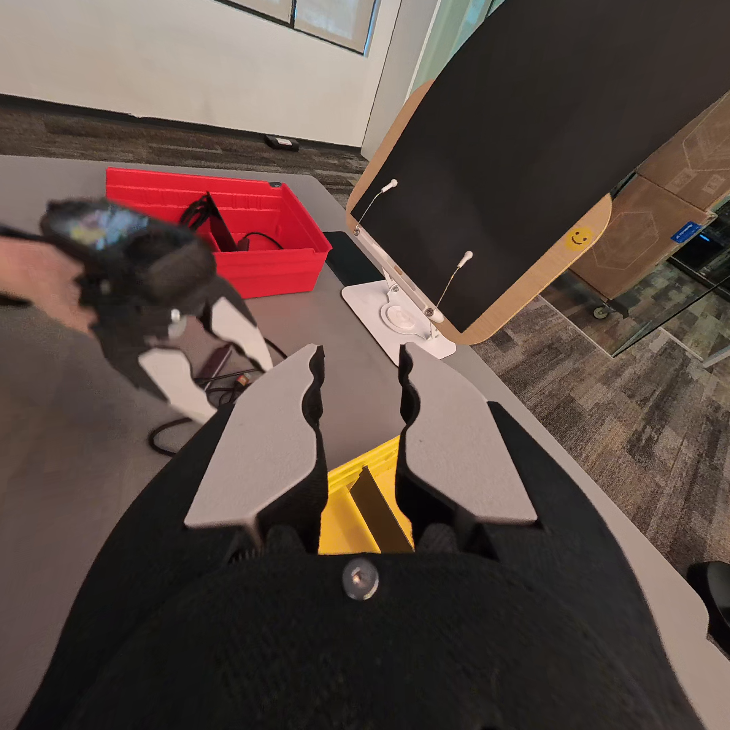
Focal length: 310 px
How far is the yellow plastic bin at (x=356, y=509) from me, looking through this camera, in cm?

37 centimetres

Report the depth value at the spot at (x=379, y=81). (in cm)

293 centimetres

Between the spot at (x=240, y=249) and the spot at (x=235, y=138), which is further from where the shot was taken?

The spot at (x=235, y=138)

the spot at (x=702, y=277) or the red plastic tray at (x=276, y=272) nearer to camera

The red plastic tray at (x=276, y=272)

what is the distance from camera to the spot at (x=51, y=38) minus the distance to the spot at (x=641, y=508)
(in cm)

26 centimetres

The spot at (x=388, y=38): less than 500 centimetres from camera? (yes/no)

Yes

